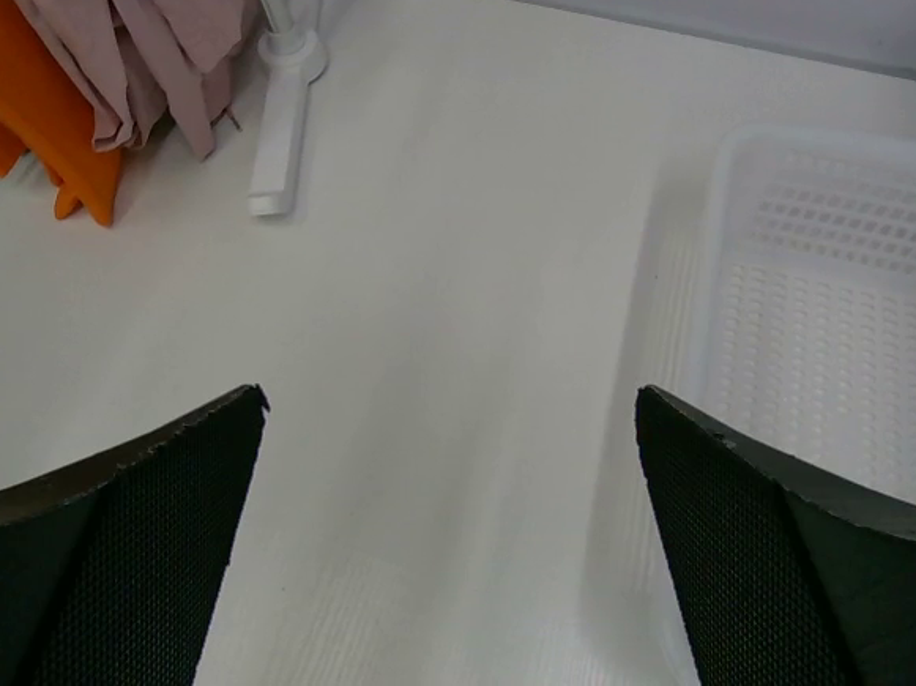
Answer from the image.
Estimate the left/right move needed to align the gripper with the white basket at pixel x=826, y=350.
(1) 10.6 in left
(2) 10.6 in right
(2)
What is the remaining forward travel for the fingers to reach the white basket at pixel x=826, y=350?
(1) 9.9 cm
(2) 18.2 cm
(2)
